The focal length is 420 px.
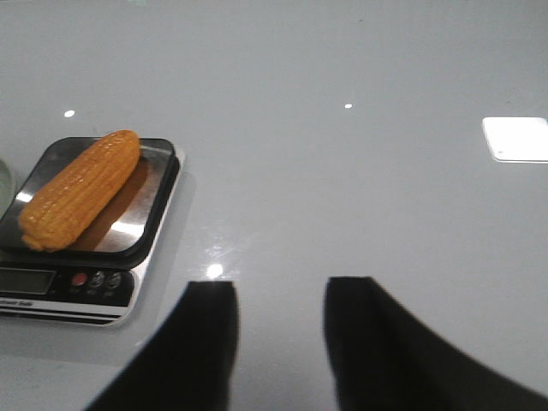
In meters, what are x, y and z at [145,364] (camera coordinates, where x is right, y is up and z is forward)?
(-0.024, -0.032, 0.081)

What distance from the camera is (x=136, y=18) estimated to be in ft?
2.329

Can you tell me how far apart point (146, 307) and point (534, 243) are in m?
0.329

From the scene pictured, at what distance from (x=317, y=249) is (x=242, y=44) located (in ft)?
1.231

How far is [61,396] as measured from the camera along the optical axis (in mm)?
310

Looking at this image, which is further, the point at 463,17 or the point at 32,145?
the point at 463,17

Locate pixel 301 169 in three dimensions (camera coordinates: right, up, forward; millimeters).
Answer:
(32, 27, 441)

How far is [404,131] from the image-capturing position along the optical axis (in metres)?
0.466

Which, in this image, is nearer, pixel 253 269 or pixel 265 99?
pixel 253 269

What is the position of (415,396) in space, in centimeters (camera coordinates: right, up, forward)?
(2.9, -4.1, 8.6)

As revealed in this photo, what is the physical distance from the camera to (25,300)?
13.27 inches

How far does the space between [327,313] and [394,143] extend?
376mm

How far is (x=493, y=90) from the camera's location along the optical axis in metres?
0.498

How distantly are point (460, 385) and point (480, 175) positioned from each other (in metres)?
0.375

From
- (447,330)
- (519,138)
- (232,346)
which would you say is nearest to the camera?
(232,346)

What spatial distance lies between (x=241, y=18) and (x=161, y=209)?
0.422 m

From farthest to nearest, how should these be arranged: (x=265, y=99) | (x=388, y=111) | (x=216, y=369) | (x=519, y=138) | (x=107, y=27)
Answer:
(x=107, y=27)
(x=265, y=99)
(x=388, y=111)
(x=519, y=138)
(x=216, y=369)

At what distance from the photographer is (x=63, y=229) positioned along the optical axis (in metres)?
0.330

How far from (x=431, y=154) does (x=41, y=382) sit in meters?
0.402

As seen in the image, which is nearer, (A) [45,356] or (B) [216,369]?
(B) [216,369]

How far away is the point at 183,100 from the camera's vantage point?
54.0 centimetres

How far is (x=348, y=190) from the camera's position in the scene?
1.367 feet

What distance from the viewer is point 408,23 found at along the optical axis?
619 mm
